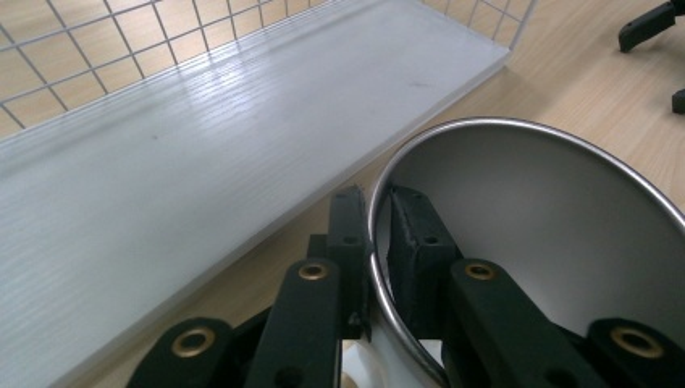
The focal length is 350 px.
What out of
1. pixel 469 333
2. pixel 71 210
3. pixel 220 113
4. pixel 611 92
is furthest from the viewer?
pixel 611 92

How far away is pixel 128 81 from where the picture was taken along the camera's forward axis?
0.845 ft

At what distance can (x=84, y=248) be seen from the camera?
17.0 cm

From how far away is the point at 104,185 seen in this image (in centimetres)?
19.1

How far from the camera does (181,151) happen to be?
8.20 inches

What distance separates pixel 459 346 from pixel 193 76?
248 millimetres

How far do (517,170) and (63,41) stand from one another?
354 mm

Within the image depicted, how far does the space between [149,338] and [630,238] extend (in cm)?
20.5

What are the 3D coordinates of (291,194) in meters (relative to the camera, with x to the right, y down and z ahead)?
(-0.028, 0.000, 0.194)

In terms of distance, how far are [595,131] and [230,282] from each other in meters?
0.274

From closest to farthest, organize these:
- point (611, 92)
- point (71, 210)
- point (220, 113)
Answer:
point (71, 210)
point (220, 113)
point (611, 92)

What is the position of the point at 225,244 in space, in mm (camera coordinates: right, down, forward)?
(-59, 25, 176)

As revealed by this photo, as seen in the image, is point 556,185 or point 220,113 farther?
point 220,113

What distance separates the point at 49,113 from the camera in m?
0.239

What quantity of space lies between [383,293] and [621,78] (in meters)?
0.338

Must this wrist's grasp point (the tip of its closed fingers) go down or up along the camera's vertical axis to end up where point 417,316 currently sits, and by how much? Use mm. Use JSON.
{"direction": "down", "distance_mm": 21}

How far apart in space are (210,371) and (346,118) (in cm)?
19.6

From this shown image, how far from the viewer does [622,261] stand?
12.8cm

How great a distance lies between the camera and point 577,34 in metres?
0.334

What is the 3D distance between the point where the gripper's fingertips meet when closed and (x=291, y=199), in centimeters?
8.8

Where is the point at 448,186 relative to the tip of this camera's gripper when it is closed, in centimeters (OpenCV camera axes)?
(3.9, -1.1, 4.9)

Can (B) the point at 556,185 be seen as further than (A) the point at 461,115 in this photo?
No

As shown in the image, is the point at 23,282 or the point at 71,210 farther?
the point at 71,210

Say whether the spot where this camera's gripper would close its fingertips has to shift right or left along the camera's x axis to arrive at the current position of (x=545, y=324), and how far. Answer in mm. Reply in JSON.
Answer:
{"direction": "right", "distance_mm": 23}

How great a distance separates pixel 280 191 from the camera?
196 mm

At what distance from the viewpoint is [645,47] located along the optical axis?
32.7 cm

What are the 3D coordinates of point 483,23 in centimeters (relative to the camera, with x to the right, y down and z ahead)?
(13.6, -16.5, 33.6)
